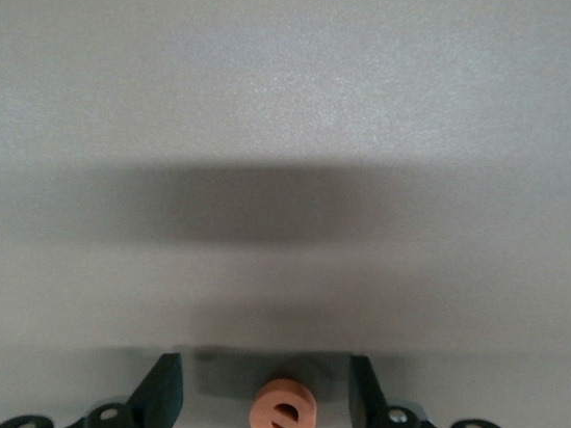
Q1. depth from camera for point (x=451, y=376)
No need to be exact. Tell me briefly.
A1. About 15 centimeters.

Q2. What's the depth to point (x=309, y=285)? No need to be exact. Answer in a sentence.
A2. It's roughly 15 centimeters from the lens.

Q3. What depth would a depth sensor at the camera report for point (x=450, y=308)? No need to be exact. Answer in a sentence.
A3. I'd say 15 centimeters.

